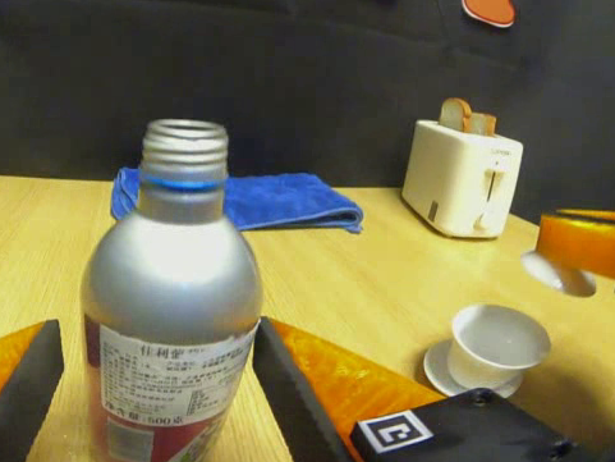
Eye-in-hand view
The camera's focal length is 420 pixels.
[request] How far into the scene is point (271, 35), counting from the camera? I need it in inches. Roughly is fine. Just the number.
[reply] 22
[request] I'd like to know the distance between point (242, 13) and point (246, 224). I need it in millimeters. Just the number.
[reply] 343
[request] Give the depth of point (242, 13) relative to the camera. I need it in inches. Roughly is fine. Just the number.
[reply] 20
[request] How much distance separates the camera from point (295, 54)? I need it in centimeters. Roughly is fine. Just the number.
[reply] 58
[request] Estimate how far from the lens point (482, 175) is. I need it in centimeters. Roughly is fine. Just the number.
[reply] 56
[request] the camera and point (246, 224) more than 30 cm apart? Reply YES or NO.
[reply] YES.
